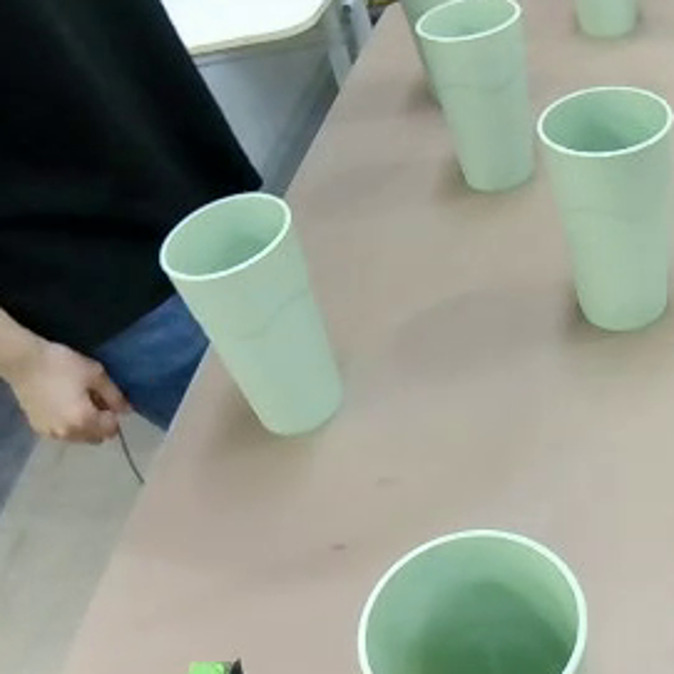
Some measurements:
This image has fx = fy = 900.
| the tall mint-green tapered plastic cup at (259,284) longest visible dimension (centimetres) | 17.4 |
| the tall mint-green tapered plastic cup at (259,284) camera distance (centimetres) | 54.0 |
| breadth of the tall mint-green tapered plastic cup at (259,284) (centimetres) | 7.6 |
